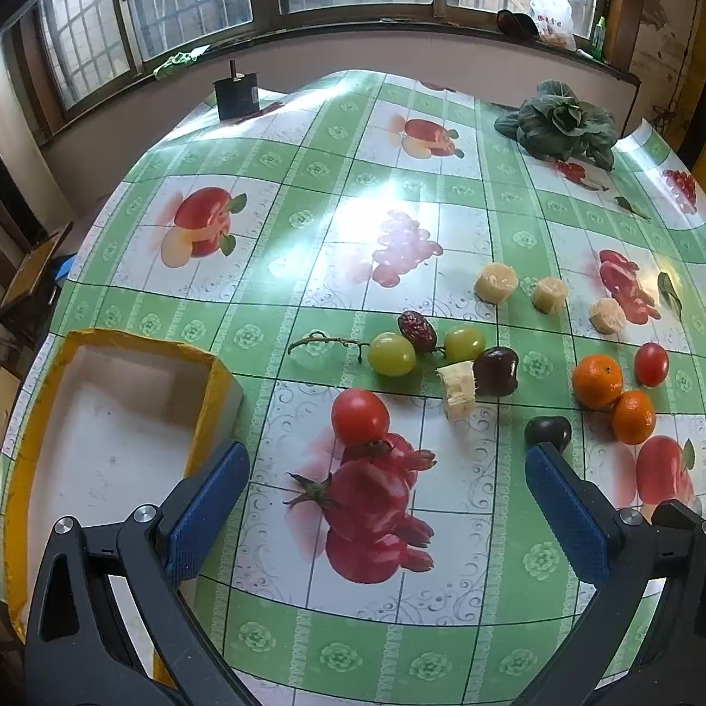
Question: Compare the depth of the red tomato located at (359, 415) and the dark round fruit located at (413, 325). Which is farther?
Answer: dark round fruit

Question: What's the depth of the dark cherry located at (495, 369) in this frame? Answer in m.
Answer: 0.187

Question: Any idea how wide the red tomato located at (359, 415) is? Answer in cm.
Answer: 3.1

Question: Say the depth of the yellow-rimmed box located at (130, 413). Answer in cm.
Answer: 19.2

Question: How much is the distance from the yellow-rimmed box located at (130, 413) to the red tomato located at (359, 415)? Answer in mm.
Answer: 177

